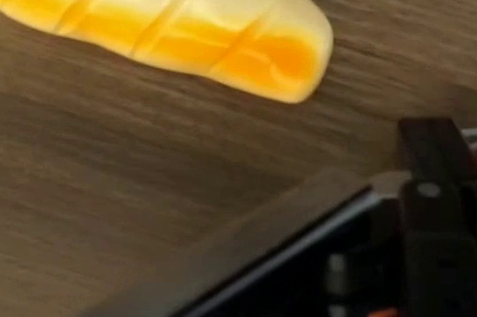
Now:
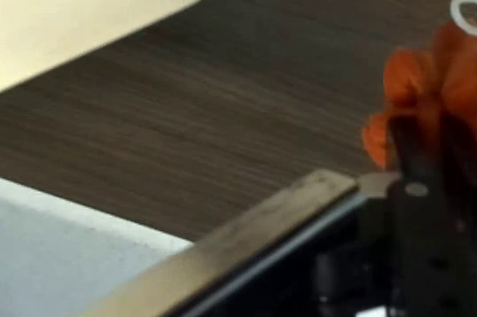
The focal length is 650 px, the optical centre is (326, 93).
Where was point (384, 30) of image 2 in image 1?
out of view
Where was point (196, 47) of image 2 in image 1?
out of view
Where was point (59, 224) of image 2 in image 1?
out of view
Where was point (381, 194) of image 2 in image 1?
on the gripper
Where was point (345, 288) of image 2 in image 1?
on the gripper
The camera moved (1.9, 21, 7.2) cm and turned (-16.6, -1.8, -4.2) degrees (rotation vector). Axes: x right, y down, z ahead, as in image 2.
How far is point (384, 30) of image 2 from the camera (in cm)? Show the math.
Match in image 1: out of view, so can't triangulate
Estimated depth ~ 25.0 cm
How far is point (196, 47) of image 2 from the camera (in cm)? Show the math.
Match in image 1: out of view, so can't triangulate
Estimated depth ~ 26.2 cm
